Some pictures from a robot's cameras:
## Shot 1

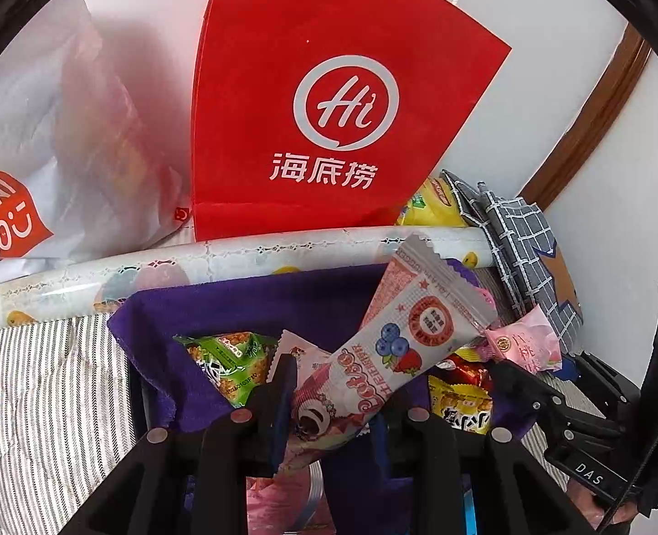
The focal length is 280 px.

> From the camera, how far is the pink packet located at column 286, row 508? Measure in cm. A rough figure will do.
about 10 cm
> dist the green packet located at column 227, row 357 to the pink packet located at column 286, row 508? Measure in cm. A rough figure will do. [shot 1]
about 9 cm
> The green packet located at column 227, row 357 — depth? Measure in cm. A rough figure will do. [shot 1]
about 15 cm
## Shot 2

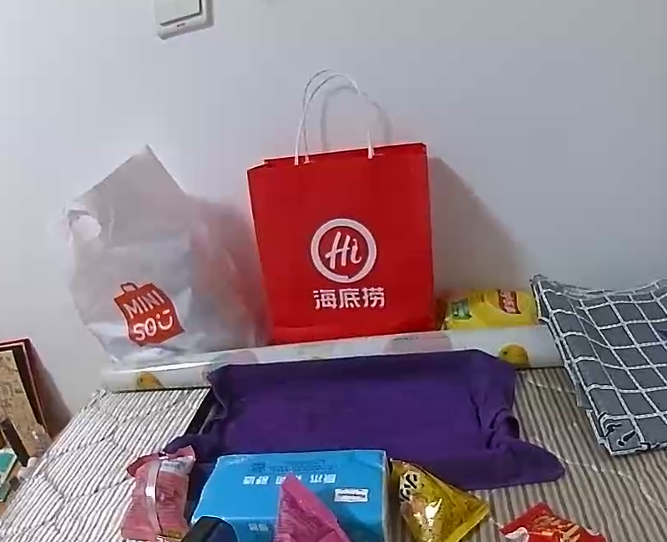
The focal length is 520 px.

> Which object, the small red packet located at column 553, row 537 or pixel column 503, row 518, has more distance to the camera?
pixel column 503, row 518
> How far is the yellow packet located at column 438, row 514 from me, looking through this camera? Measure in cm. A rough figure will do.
about 36 cm
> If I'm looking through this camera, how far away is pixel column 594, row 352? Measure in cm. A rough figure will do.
about 52 cm
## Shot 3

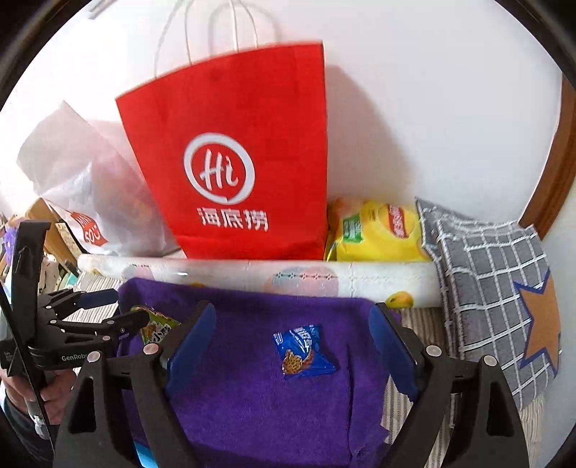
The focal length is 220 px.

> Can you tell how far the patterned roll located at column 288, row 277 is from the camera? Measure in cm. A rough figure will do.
about 25 cm
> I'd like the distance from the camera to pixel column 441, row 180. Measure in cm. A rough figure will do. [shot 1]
about 42 cm
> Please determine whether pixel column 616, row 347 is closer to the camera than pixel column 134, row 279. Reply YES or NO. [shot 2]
YES
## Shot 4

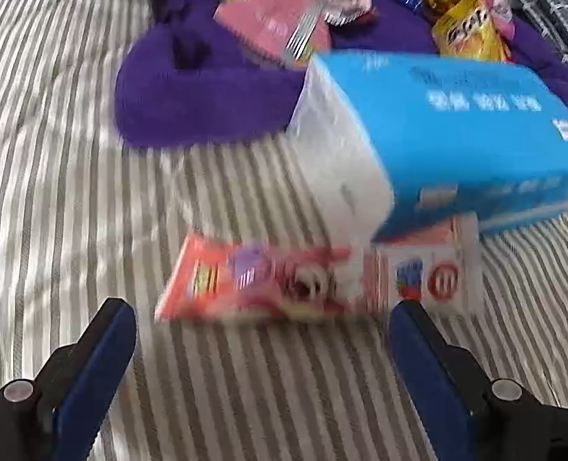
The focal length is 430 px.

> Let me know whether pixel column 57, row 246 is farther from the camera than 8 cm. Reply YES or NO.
YES
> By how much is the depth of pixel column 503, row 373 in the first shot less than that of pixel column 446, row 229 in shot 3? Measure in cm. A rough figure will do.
8 cm
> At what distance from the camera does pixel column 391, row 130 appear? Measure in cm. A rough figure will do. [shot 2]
about 70 cm
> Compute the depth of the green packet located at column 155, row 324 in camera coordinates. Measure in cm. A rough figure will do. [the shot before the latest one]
about 21 cm
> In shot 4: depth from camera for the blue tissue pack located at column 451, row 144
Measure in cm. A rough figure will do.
about 15 cm
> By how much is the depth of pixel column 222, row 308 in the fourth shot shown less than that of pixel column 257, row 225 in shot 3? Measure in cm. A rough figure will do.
10 cm
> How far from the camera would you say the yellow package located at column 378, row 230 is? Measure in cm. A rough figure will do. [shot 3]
about 29 cm
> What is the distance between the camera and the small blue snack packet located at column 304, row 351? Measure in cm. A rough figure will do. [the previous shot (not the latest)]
about 21 cm
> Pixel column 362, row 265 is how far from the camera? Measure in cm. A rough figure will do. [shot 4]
about 15 cm
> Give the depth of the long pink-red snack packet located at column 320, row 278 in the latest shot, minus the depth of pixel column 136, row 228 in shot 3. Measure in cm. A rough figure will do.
-13 cm
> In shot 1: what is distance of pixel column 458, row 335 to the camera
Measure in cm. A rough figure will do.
about 7 cm
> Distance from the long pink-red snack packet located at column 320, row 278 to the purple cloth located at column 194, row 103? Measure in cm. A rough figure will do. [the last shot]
about 10 cm
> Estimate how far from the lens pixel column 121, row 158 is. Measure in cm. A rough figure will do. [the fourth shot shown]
about 20 cm
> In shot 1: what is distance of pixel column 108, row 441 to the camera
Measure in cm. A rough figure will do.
about 12 cm
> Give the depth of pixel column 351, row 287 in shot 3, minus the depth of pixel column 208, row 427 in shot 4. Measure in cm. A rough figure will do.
10 cm
